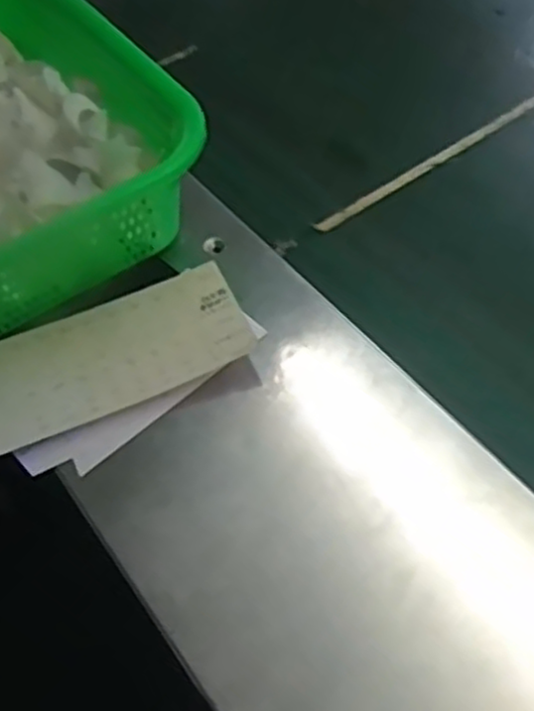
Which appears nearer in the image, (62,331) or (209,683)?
(209,683)

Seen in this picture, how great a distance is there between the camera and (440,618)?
1.393 ft

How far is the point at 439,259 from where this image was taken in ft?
2.124

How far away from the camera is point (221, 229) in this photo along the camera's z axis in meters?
0.625

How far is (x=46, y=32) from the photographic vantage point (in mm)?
713

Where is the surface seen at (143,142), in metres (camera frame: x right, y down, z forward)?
(-0.098, -0.168, 0.603)

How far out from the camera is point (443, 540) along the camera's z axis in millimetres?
456

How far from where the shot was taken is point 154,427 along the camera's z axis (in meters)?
0.521

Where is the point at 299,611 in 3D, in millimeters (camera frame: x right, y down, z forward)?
(19, 151, 436)

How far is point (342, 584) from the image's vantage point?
44.3 cm

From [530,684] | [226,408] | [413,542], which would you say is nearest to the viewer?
[530,684]

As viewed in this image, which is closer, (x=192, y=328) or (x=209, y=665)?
(x=209, y=665)

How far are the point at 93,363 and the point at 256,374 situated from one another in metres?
0.119

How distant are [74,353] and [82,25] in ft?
0.976

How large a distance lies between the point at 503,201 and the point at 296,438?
32.2 cm

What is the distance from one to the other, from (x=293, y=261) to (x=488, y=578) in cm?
31.2

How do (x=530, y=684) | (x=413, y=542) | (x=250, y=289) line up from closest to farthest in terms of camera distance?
(x=530, y=684), (x=413, y=542), (x=250, y=289)

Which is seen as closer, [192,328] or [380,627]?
[380,627]

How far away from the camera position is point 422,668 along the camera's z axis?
40.8 centimetres

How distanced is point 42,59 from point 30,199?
18.4 cm

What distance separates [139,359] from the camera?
542 mm

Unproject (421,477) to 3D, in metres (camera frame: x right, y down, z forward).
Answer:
(0.100, 0.080, 0.484)

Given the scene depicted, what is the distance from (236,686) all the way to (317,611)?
0.204ft
